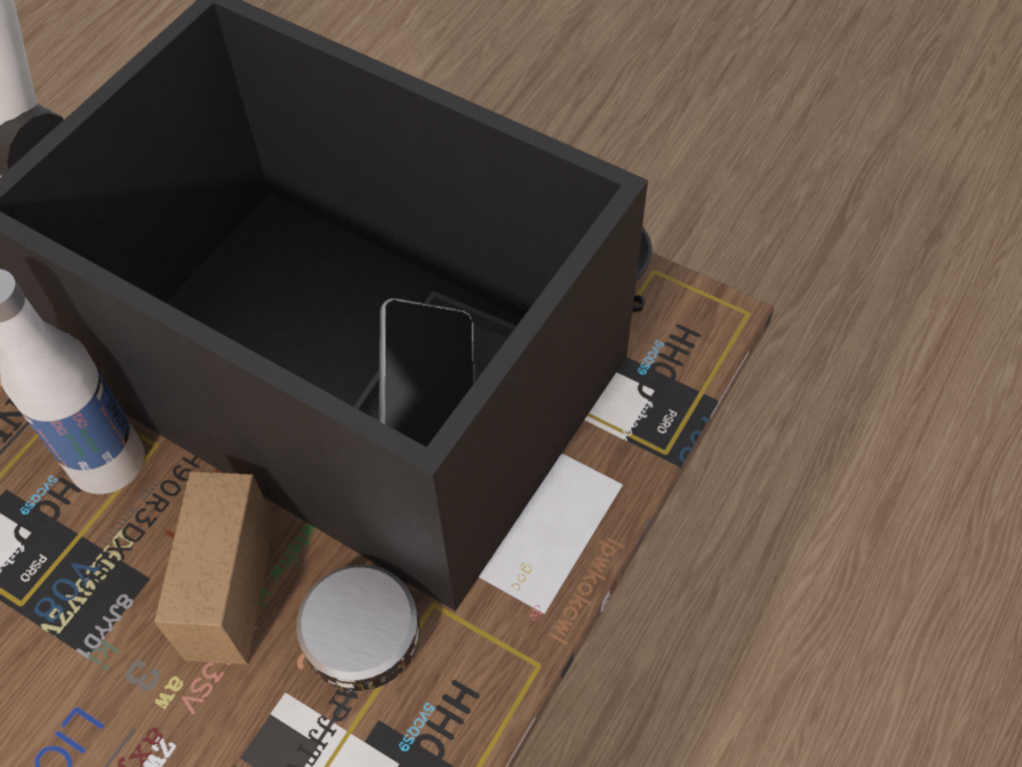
The depth of the box at pixel column 216, row 568 is 79 cm.
The estimated depth of the bottle at pixel column 65, row 396 from the camera is 80 cm.
The image puts the can at pixel column 358, row 627 at a depth of 81 cm.
The estimated distance from the box at pixel column 216, row 568 to the bottle at pixel column 65, row 396 is 16 cm.
Along the camera's viewing axis, pixel column 144, row 31 is 241 cm out.
